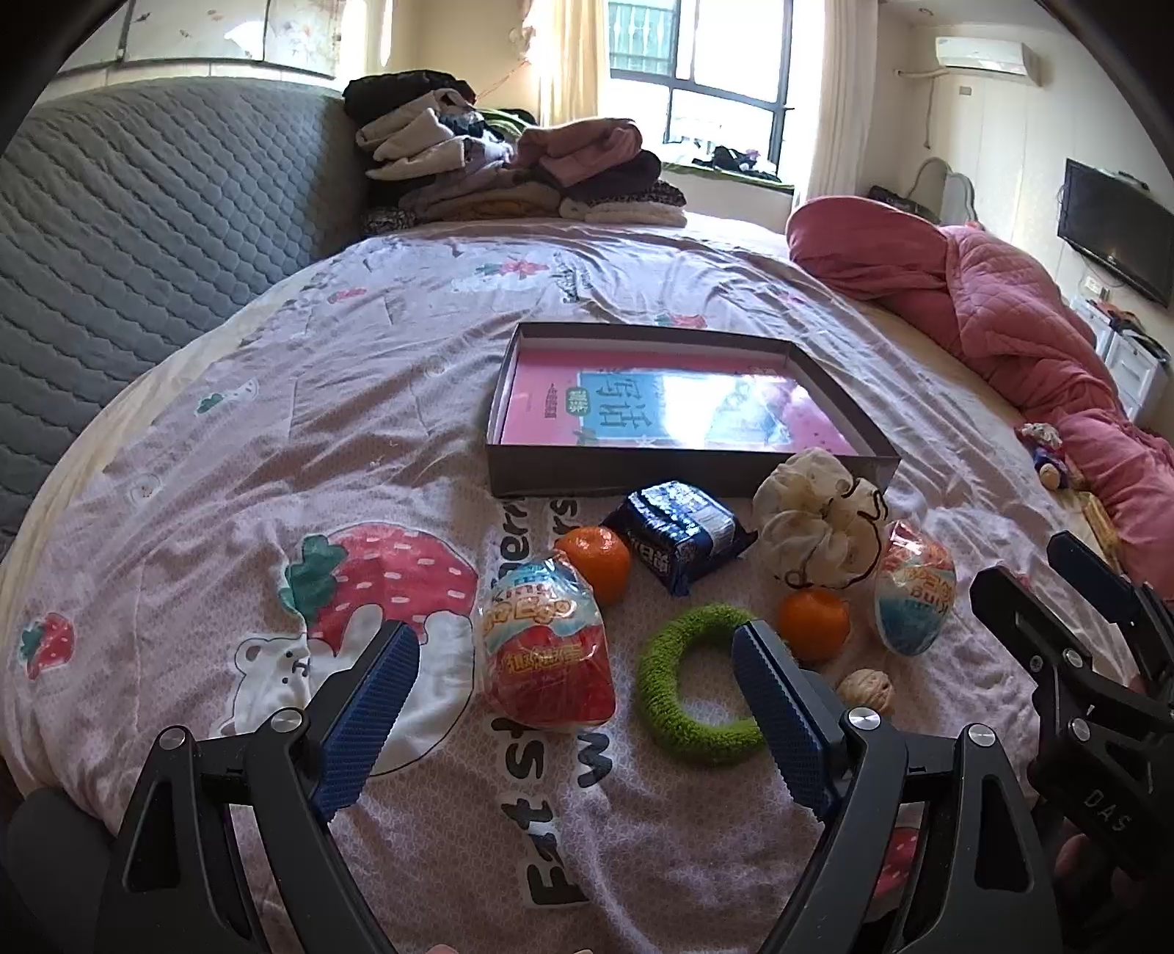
How far is it from the shallow brown box at 536,468 over to the blue snack packet at 682,534? (in inches)
Answer: roughly 4.0 inches
With the gripper opened to 1 inch, will the blue snack packet fit between the fingers?
Answer: No.
If I'm looking through this camera, how far away is the blue snack packet? (in inches)
Answer: Its depth is about 8.6 inches.
